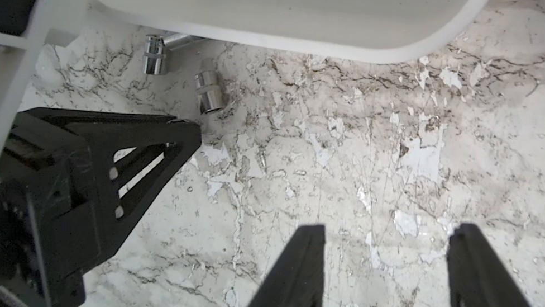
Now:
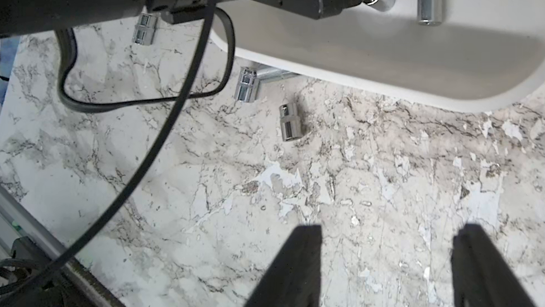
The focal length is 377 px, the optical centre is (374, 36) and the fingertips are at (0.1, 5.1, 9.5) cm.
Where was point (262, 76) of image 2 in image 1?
[171, 44]
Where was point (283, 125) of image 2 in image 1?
[201, 96]
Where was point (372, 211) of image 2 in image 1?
[307, 180]
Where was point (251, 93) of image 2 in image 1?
[161, 64]
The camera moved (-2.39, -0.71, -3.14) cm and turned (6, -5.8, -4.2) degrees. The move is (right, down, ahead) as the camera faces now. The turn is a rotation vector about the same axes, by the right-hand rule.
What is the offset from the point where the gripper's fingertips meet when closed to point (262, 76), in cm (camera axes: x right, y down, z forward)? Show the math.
Match in image 1: (171, 44)
Lens distortion: small
Without the rotation = (171, 44) rotated by (-6, 5.8, 4.2) degrees = (215, 69)
Shift in x = 215 - 262 = -47 px
Pixels from centre = 215 - 374 = -159 px
Depth = (focal length * move right - pixels from centre * move ahead) / shift = (377 * (-2.39) - (-159) * (-3.14)) / (-47) = (-901.03 - 499.26) / (-47) = -1400.29 / (-47) = 29.8 cm
Right of the camera ~ -8.9 cm
Down from the camera ~ 3.0 cm
Offset = (right, down, depth) - fingertips = (-8.9, 3.0, 29.8) - (0.1, 5.1, 9.5) = (-9.0, -2.1, 20.3) cm
Would the fingertips close on that exact spot? no
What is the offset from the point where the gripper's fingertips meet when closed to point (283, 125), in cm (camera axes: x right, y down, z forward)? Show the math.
Match in image 1: (201, 96)
Lens distortion: small
Without the rotation = (201, 96) rotated by (-6, 5.8, 4.2) degrees = (237, 123)
Shift in x = 237 - 283 = -46 px
Pixels from centre = 237 - 374 = -137 px
Depth = (focal length * move right - pixels from centre * move ahead) / shift = (377 * (-2.39) - (-137) * (-3.14)) / (-46) = (-901.03 - 430.18) / (-46) = -1331.21 / (-46) = 28.9 cm
Right of the camera ~ -7.0 cm
Down from the camera ~ 6.4 cm
Offset = (right, down, depth) - fingertips = (-7.0, 6.4, 28.9) - (0.1, 5.1, 9.5) = (-7.1, 1.3, 19.4) cm
Would the fingertips close on that exact spot? no
